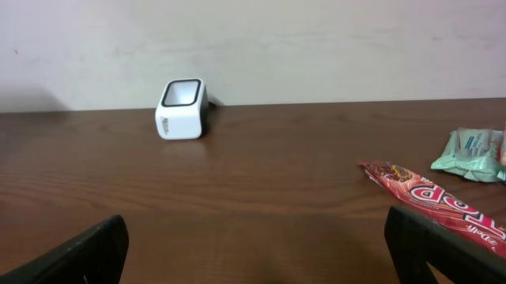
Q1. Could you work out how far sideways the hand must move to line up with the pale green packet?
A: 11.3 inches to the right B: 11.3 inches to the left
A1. A

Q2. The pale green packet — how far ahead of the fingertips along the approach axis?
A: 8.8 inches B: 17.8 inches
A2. A

